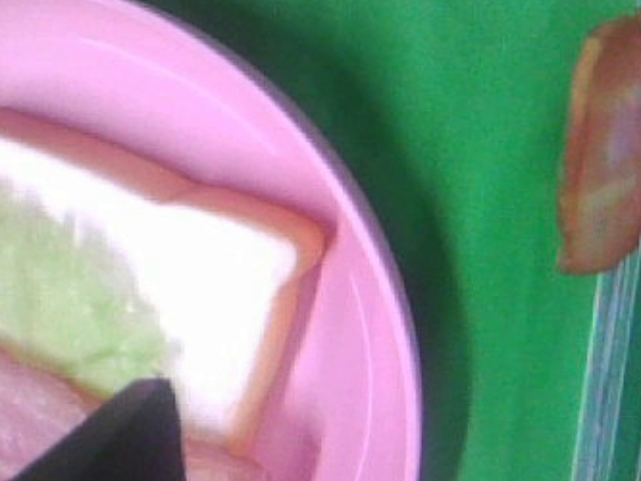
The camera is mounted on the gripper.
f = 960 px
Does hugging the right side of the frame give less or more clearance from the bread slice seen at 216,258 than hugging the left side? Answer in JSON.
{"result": "more"}
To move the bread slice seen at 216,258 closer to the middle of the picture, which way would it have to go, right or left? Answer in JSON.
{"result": "right"}
